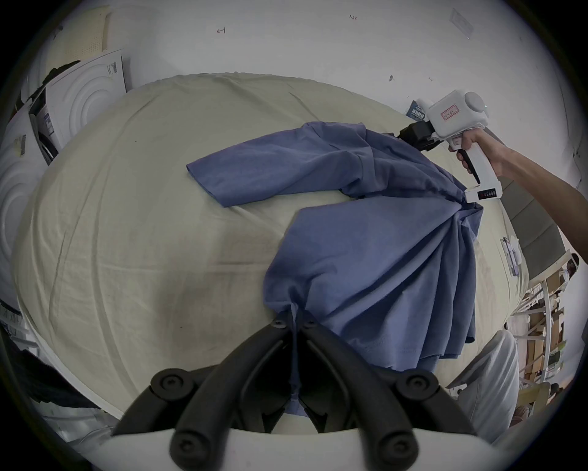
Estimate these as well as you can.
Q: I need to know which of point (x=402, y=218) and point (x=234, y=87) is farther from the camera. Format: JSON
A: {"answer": "point (x=234, y=87)"}
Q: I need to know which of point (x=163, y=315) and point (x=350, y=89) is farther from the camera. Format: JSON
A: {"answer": "point (x=350, y=89)"}
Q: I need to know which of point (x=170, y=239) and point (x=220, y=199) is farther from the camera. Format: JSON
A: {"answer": "point (x=220, y=199)"}
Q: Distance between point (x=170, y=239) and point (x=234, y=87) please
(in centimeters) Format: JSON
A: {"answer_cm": 49.9}
